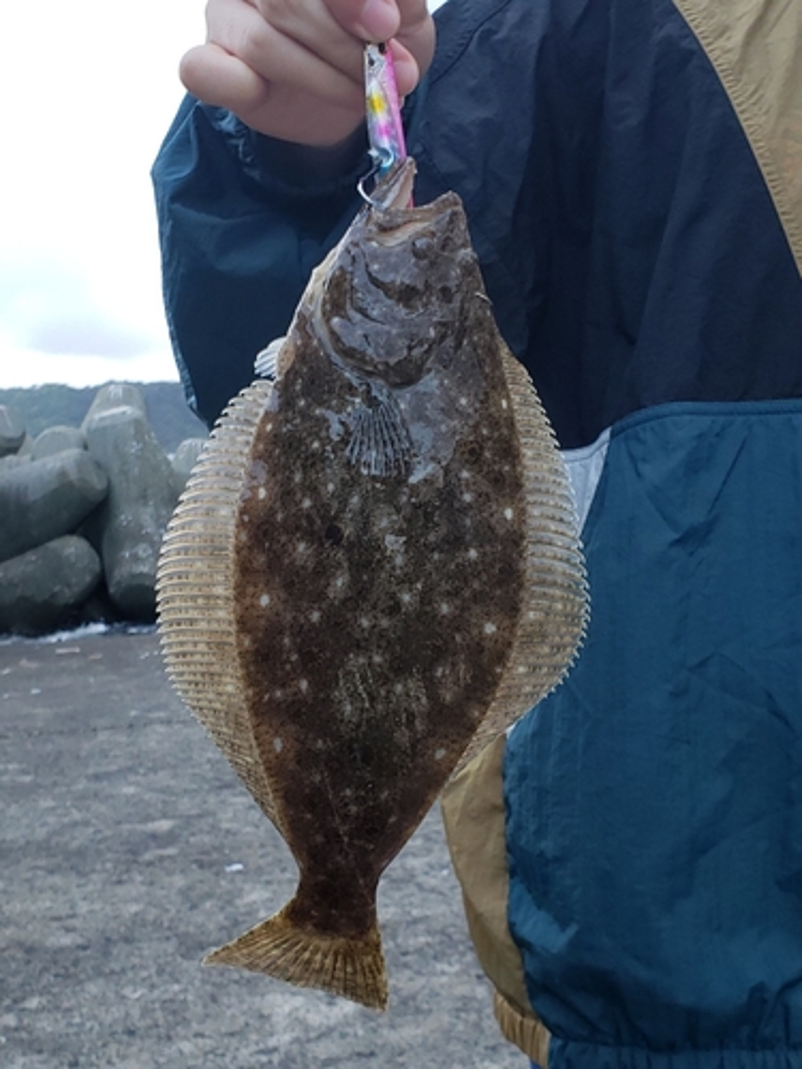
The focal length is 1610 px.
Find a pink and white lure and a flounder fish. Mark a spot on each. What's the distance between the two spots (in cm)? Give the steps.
Pink and white lure: pixel (383, 110), depth ≈ 64.3 cm
Flounder fish: pixel (371, 569), depth ≈ 65.0 cm
Gap in the image plane ≈ 18.3 cm
Depth gap = 65.0 - 64.3 = 0.7 cm
Straight-line distance = √(gap in the image plane² + depth gap²) = √(18.3² + 0.7²) = 18.3 cm
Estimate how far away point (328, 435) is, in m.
0.661
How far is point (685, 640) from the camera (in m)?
0.783
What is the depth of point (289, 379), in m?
0.670
